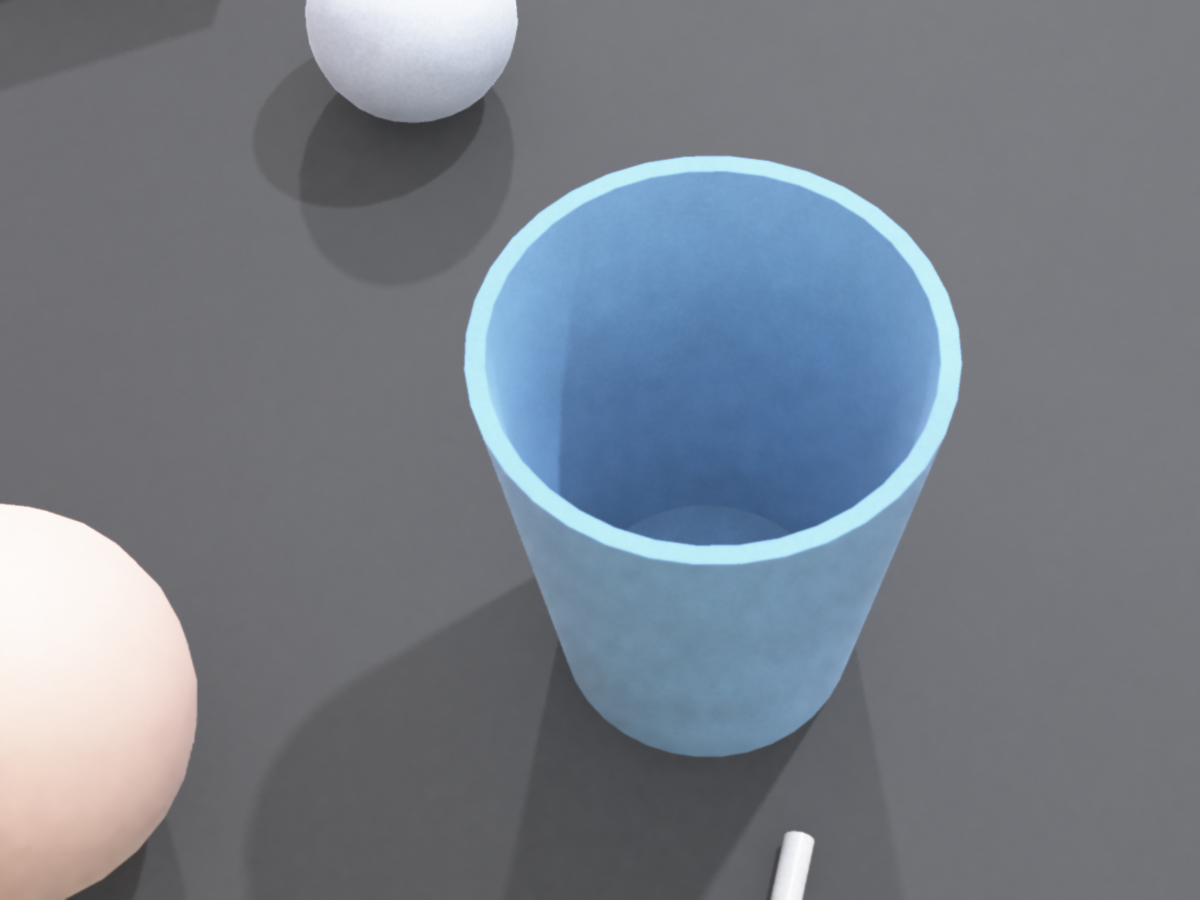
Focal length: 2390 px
how far away is the spot at pixel (36, 678) from the camera in this shot
Use mm. Use a full sentence.
Relative to the camera, the spot at pixel (36, 678) sits at a depth of 361 mm.

What is the distance between the camera and the spot at pixel (765, 519) (mm)? Use a full sentence.
The distance between the lens and the spot at pixel (765, 519) is 439 mm.

The spot at pixel (35, 535) or the spot at pixel (524, 582): which one is farther away from the camera? Use a full sentence.
Between the spot at pixel (35, 535) and the spot at pixel (524, 582), the more distant from the lens is the spot at pixel (524, 582).

